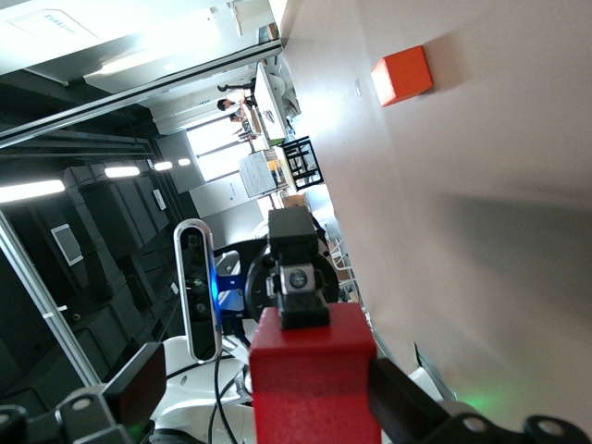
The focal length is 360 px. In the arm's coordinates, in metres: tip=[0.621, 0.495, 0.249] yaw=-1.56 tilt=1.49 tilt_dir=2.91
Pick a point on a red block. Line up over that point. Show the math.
Red block: pixel (309, 372)
Going straight down, the gripper lands at: (319, 336)
Error right in the image ≈ 0.011 m (as if seen from straight overhead; perspective puts the point's pixel left of the landing spot)
Error up in the image ≈ 0.010 m (as if seen from straight overhead; perspective puts the point's pixel below the landing spot)
Image right, in the arm's axes = (cos(yaw), sin(yaw)) = (cos(-1.56), sin(-1.56)) = (0.011, -1.000)
Image up, in the arm's axes = (-sin(yaw), cos(yaw)) = (1.000, 0.011)
Move = error right × image right + error up × image up = 0.011 × (0.011, -1.000) + 0.010 × (1.000, 0.011) = (0.010, -0.011) m
New position = tip + move = (0.621, 0.495) + (0.010, -0.011) = (0.631, 0.484) m
Length of the move = √(0.010² + (-0.011)²) = 0.015 m
Lined up before moving (within 0.02 m)? 0.015 < 0.02, so yes
